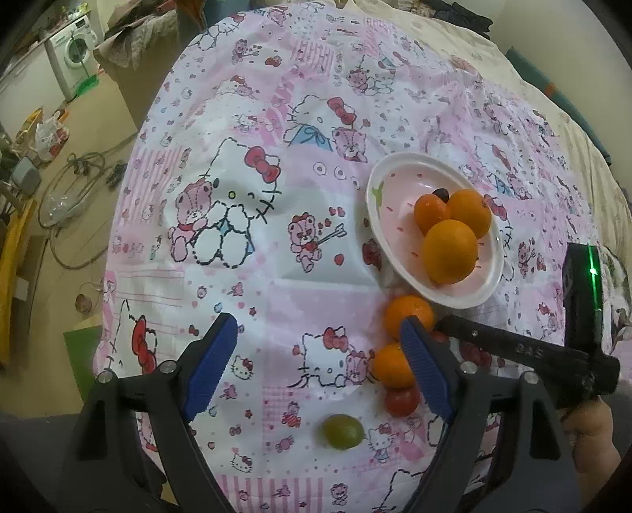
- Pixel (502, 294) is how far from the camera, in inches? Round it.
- 9 in
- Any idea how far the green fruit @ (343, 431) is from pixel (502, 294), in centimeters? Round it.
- 24 cm
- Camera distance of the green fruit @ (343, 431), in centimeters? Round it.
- 14 cm
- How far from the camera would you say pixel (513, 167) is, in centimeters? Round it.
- 34 cm
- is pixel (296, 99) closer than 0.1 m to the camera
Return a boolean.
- false
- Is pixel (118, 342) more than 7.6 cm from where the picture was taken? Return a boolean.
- true
